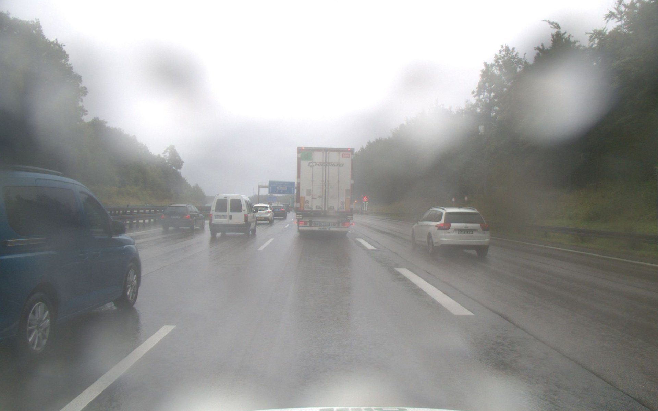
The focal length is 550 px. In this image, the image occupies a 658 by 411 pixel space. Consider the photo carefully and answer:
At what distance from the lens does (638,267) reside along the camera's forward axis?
14.5 metres

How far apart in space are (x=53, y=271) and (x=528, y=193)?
46.2 meters

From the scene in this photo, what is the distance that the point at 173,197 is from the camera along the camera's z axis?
96.5 ft

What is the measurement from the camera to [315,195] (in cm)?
2489

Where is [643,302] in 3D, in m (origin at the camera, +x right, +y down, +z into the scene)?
(5.06, 1.56, 9.06)

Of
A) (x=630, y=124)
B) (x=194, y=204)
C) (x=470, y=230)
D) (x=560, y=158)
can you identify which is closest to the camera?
(x=470, y=230)

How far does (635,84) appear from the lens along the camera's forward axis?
3008 cm

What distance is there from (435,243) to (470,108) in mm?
40325

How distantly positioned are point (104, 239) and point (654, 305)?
8.33m

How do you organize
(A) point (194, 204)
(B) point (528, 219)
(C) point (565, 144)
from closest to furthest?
(A) point (194, 204)
(B) point (528, 219)
(C) point (565, 144)

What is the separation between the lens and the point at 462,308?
8.43 metres

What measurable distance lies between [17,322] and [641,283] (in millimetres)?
11347

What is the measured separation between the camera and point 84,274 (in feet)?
20.6

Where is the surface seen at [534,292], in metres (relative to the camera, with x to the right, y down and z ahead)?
(3.57, 1.54, 9.91)

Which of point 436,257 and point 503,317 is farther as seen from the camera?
point 436,257

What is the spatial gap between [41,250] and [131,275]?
2417 millimetres

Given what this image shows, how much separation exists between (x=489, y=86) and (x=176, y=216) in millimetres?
34470

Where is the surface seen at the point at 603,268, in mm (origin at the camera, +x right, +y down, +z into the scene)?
(6975, 1631, 14339)

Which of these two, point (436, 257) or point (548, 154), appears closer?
point (436, 257)

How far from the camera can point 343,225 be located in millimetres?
25090

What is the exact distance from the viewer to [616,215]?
2705 cm

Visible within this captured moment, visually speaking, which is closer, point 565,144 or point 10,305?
point 10,305

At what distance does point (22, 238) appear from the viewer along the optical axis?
477 centimetres
